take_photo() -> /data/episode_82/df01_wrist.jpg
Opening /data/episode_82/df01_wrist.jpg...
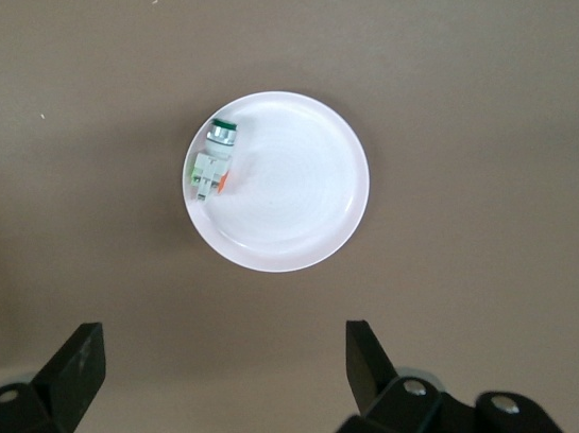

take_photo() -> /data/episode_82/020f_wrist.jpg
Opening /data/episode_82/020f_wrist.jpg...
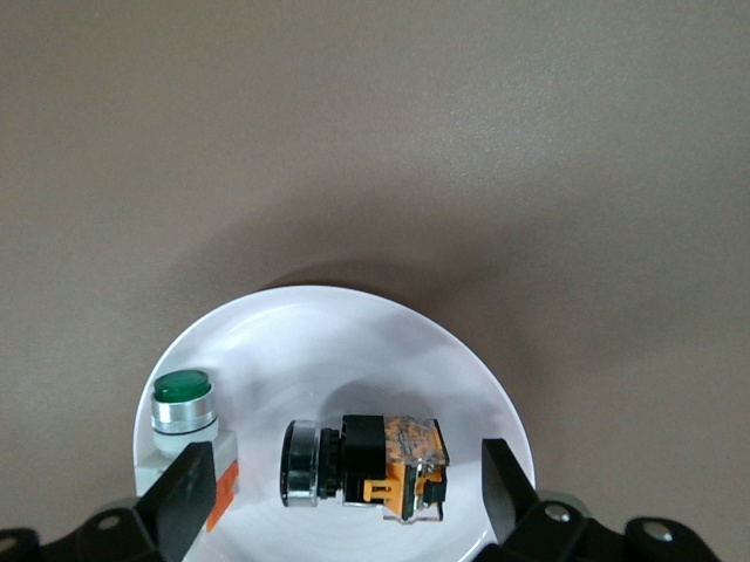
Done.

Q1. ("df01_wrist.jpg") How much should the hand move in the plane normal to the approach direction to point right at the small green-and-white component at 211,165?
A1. 0.025 m left, 0.047 m up

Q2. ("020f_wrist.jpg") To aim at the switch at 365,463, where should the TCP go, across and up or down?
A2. 0.006 m right, 0.014 m down

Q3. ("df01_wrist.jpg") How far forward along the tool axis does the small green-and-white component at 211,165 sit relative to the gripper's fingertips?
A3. about 0.231 m

